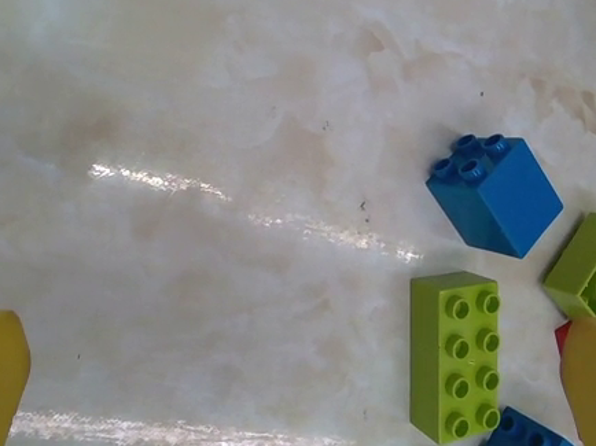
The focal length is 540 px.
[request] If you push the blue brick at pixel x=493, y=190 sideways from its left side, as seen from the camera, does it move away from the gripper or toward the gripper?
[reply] Away from the gripper
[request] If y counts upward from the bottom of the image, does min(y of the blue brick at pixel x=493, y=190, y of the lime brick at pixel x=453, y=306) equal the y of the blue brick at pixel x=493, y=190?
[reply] No
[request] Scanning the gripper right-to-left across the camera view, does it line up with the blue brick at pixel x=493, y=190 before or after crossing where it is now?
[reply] Before
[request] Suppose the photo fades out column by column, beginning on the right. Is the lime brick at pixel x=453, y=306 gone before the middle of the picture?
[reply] Yes
